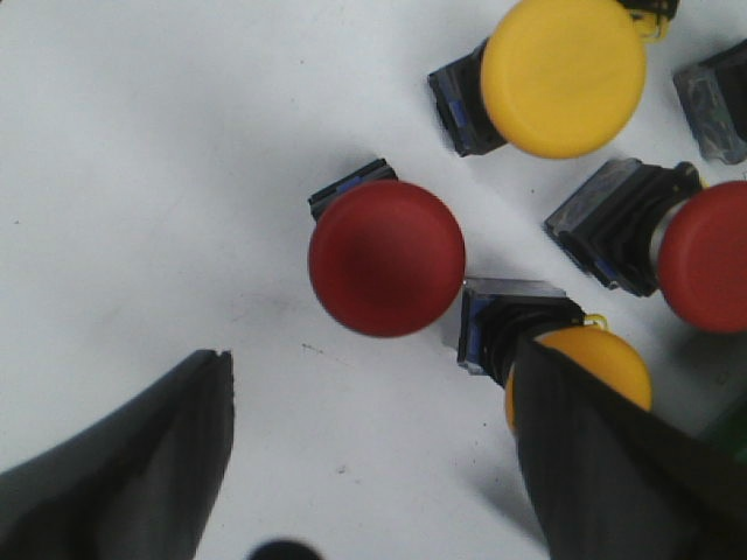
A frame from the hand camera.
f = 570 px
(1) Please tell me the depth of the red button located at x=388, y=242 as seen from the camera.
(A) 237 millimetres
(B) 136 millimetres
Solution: B
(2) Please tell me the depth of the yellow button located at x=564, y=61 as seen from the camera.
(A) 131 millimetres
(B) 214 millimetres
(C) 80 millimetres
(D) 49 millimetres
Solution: A
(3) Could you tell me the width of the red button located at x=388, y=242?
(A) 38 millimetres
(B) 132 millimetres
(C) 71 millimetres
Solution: A
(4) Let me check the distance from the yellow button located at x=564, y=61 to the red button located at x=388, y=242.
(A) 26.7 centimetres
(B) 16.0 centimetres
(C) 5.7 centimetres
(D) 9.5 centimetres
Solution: C
